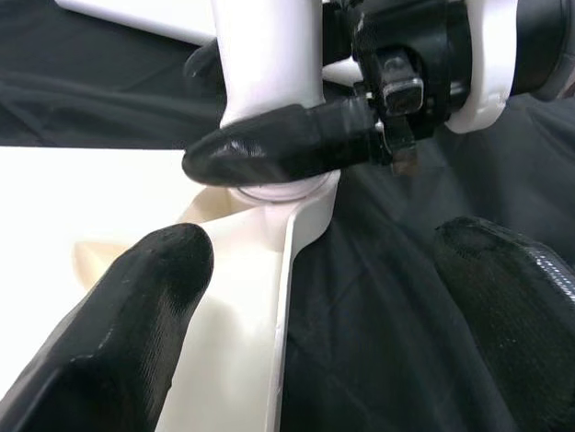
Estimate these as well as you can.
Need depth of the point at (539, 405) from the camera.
The z-distance from the camera to the point at (539, 405) is 0.061 m.

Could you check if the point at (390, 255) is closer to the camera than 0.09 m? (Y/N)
N

